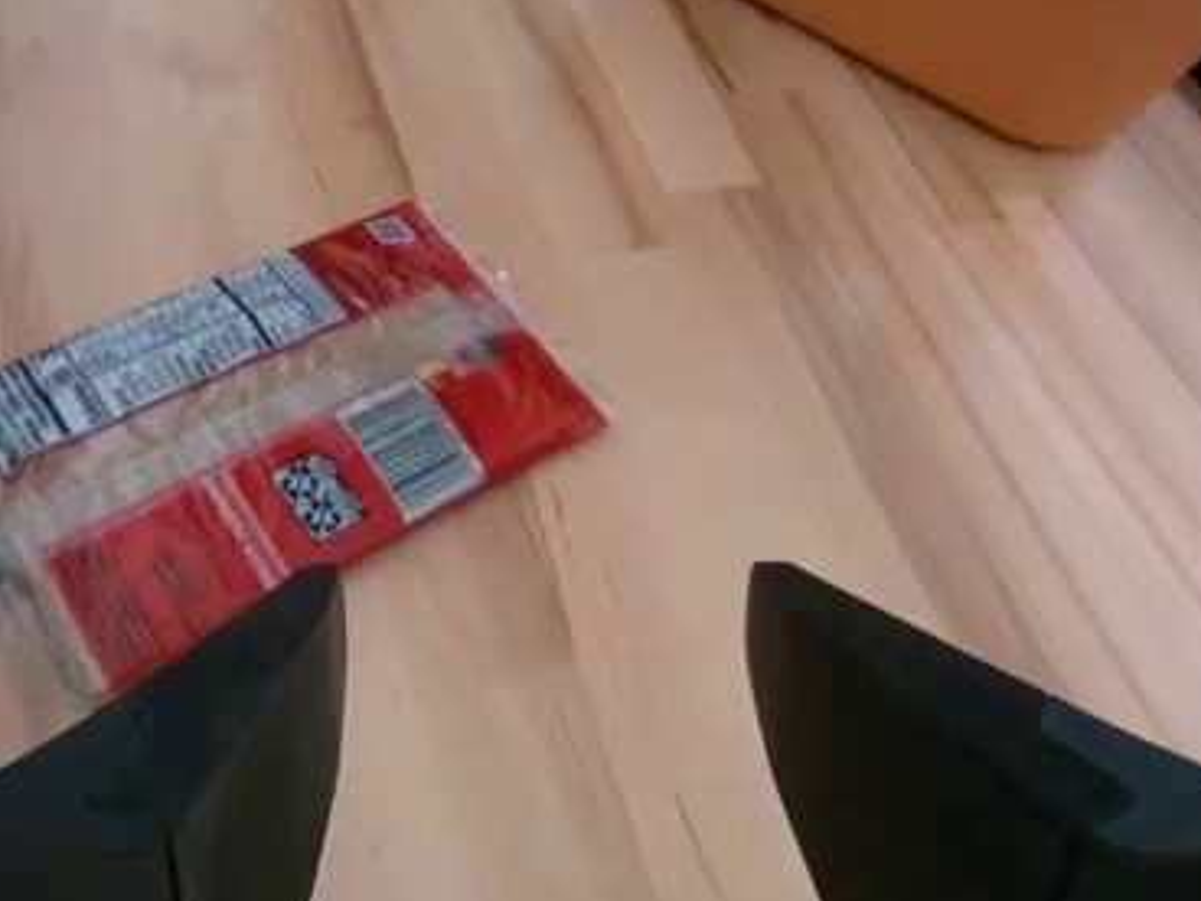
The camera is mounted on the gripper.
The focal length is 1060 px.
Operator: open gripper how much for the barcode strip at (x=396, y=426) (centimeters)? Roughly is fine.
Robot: Probably around 3 centimeters.
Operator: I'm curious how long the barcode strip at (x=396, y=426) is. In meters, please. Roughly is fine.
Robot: Looks like 0.04 meters.
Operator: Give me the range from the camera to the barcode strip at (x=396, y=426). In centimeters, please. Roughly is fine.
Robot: Around 30 centimeters.
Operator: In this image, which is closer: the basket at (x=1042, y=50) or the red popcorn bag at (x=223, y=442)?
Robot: Going with the red popcorn bag.
